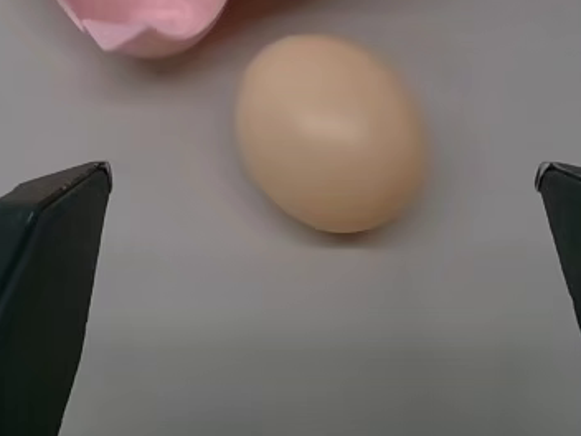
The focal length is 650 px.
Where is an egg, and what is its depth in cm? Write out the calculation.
Position in the image: (332, 131)
Opposite edges: (331, 37), (331, 232)
Apparent size = 232 - 37 = 195 px
Actual size: about 4.3 cm
Depth = focal length * actual size / apparent size = 650 * 4.3 / 195 = 14.3 cm
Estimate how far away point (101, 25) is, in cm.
15.3
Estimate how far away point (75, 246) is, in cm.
8.5
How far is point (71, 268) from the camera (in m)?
0.08
